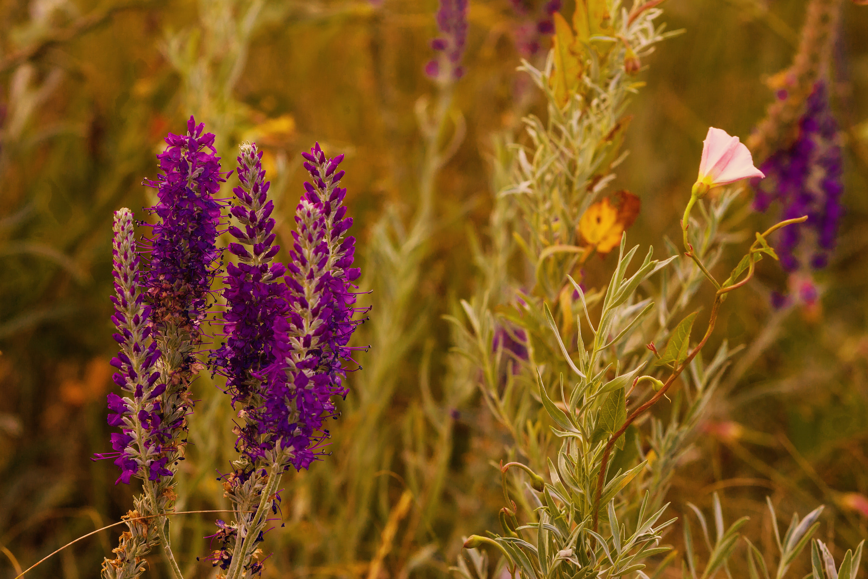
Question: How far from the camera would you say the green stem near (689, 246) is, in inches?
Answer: 11 in

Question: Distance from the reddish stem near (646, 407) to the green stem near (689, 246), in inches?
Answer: 2 in

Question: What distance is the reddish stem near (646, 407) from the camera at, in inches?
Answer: 12 in

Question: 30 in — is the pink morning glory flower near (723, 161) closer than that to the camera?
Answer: yep

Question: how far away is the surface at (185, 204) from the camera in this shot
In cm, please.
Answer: 28 cm

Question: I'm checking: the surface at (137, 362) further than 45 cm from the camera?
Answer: nope

